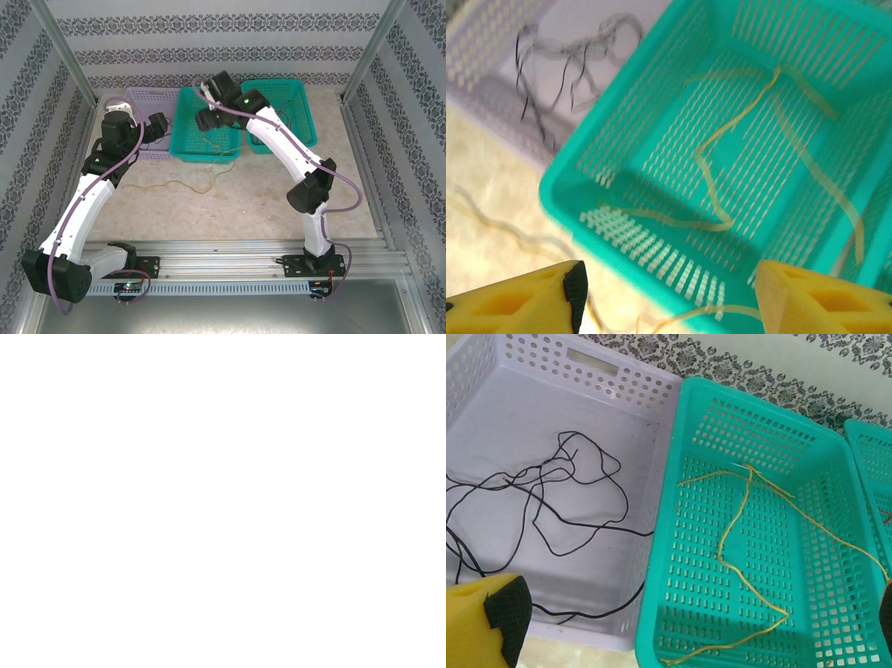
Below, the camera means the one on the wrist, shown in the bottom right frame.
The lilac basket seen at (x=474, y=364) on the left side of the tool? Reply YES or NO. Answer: YES.
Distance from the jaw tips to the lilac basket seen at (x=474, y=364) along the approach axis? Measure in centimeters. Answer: About 34 centimeters.
